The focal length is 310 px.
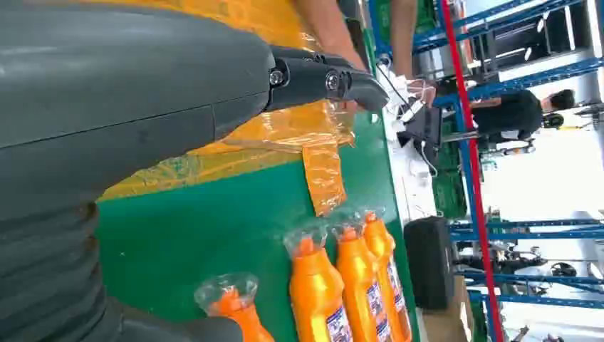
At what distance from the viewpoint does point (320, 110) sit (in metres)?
0.547

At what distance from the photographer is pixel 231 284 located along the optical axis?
30.9 cm

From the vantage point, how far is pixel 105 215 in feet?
0.801

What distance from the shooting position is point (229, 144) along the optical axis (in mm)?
344

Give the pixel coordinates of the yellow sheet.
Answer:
(285, 132)
